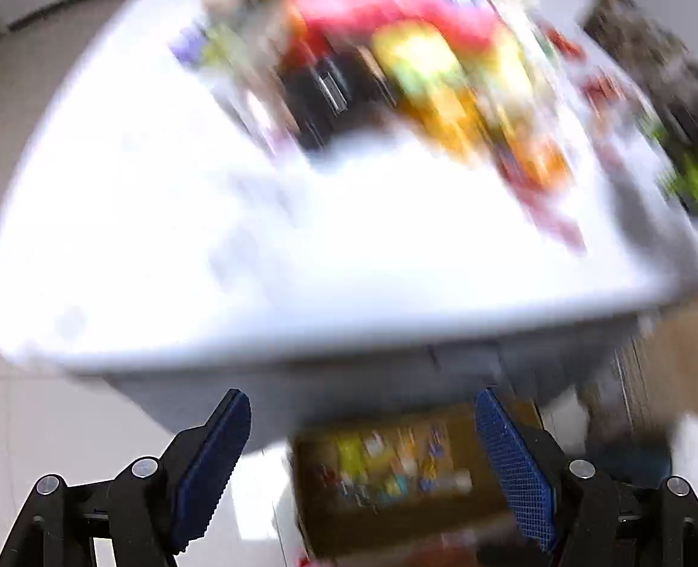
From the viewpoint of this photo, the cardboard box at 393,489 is 30.1 inches away.
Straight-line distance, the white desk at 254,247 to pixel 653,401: 38.5 inches.
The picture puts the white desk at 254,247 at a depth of 7.2 inches.
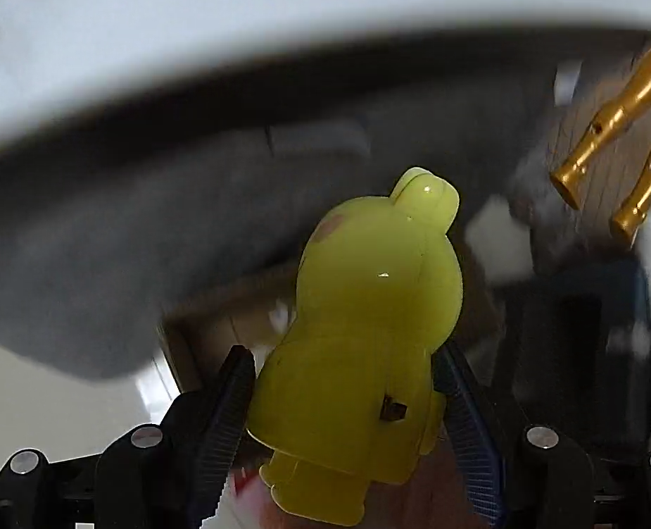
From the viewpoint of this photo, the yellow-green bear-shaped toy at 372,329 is 4.1 inches away.
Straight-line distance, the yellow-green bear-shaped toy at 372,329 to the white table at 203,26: 4.8 inches.
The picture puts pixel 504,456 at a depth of 2.8 inches.
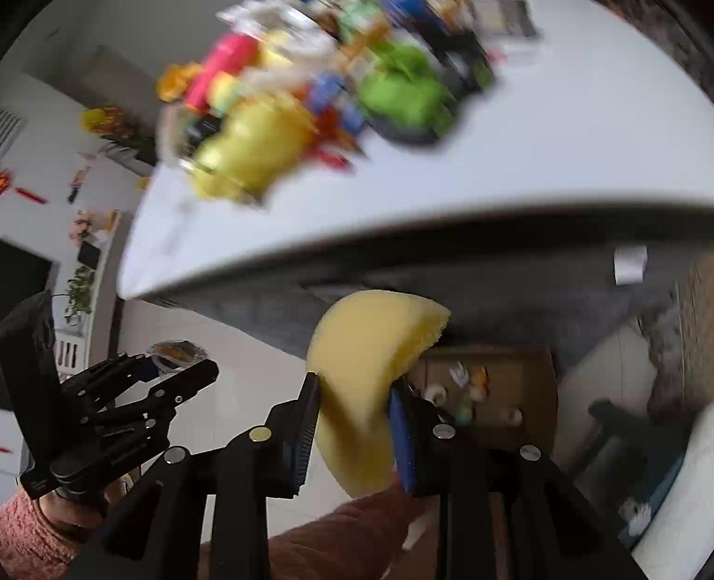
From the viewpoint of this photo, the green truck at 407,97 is 4.8 inches away.
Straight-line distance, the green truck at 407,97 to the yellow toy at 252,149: 3.9 inches.
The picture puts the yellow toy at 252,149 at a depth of 6.3 inches.
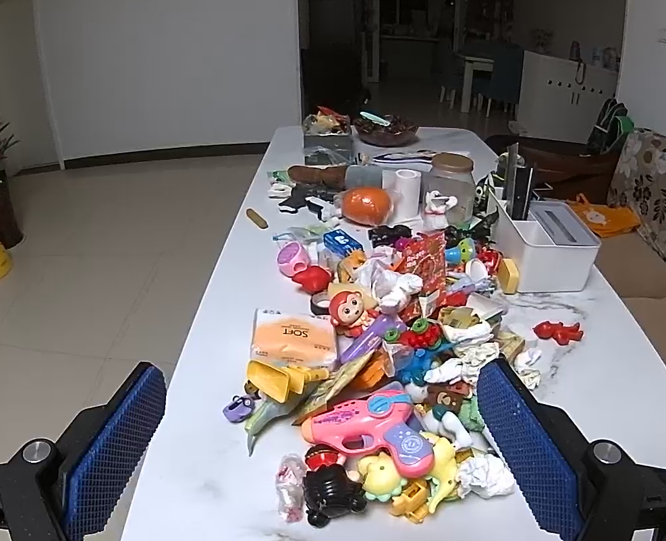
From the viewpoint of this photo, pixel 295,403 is 19.1 inches away.
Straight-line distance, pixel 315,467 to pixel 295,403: 3.7 inches.
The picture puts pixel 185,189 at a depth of 114.0 inches.
